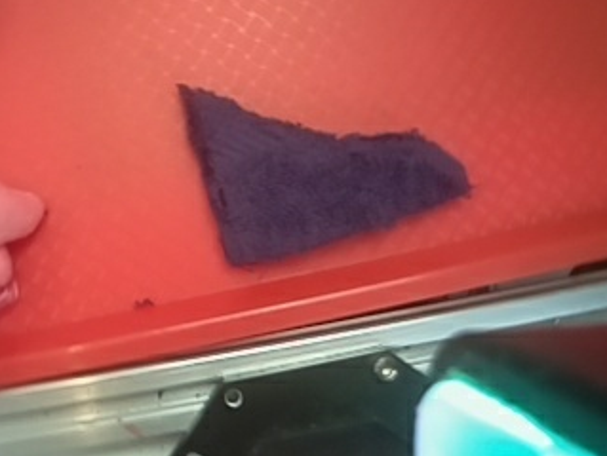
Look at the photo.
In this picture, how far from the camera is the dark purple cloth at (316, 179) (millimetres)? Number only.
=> 253
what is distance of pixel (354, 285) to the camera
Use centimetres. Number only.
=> 26.2
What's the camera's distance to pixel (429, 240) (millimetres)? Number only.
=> 273
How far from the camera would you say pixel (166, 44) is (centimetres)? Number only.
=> 26.0
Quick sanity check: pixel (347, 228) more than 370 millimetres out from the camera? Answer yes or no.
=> no
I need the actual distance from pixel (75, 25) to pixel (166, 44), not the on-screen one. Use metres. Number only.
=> 0.040
